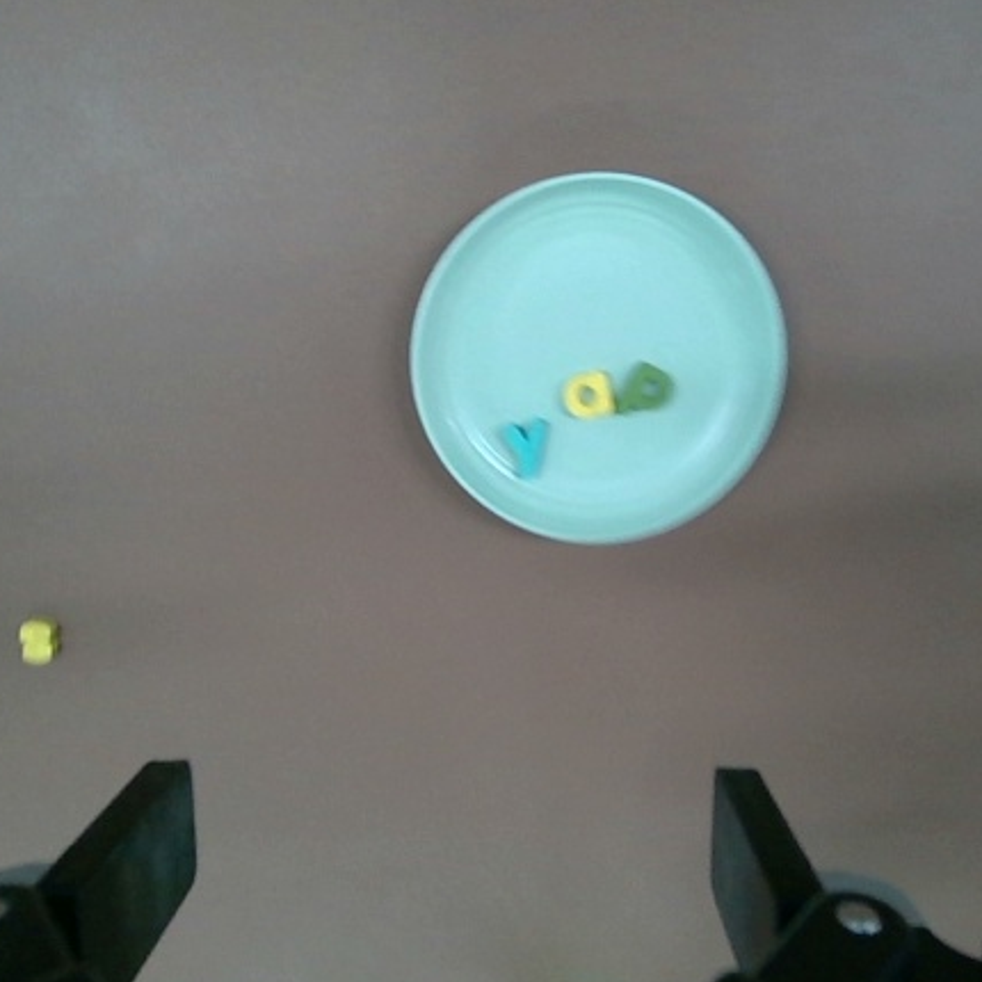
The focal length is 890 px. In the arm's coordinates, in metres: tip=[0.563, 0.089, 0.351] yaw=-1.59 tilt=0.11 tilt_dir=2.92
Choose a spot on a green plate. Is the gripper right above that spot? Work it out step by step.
Green plate: pixel (560, 282)
Going straight down, the gripper lands at: (507, 434)
Gap right in the image: about 0.031 m
Gap up in the image: about 0.084 m
Image right, in the arm's axes = (cos(yaw), sin(yaw)) = (cos(-1.59), sin(-1.59)) = (-0.019, -1.000)
Image up, in the arm's axes = (-sin(yaw), cos(yaw)) = (1.000, -0.019)
Move = gap right * image right + gap up * image up = 0.031 * (-0.019, -1.000) + 0.084 * (1.000, -0.019) = (0.083, -0.033) m
Target = tip + move = (0.563, 0.089) + (0.083, -0.033) = (0.646, 0.056) m
Distance to move = sqrt(0.083^2 + (-0.033)^2) = 0.089 m
Lined up (within 0.02 m)? 0.089 >= 0.02, so no
